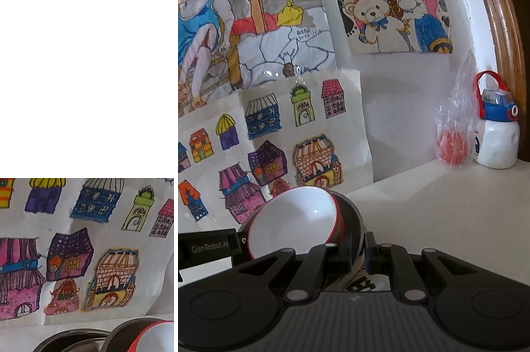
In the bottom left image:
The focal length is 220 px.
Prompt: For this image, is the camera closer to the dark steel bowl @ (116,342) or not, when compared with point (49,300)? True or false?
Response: true

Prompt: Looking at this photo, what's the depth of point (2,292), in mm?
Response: The depth is 257 millimetres.

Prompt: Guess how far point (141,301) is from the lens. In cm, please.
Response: Somewhere near 36.4 centimetres.

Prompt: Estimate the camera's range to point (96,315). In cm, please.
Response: It's 33.5 centimetres away.

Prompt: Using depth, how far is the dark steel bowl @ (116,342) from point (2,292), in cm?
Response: Straight line: 16.3 centimetres.

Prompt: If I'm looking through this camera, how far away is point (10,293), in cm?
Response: Maybe 26.3 centimetres.

